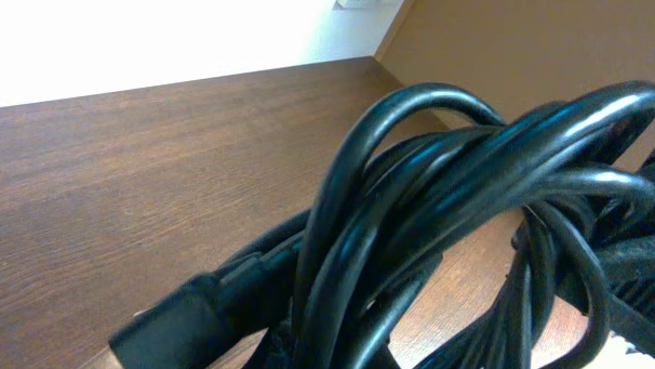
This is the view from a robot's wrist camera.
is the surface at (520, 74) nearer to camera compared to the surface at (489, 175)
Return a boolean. False
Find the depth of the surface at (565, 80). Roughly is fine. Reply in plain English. The depth of the surface at (565, 80) is 0.67 m.
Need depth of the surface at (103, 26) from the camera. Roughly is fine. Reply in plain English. From the viewpoint of this photo, the surface at (103, 26) is 0.43 m away.
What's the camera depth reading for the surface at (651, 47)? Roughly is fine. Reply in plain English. The z-distance from the camera to the surface at (651, 47) is 0.58 m.
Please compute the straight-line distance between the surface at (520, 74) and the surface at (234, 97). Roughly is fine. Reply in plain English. The surface at (520, 74) and the surface at (234, 97) are 0.58 m apart.
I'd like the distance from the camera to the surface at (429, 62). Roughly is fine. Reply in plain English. The range from the camera to the surface at (429, 62) is 0.84 m.
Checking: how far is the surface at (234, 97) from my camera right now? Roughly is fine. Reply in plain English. In this image, the depth of the surface at (234, 97) is roughly 0.61 m.
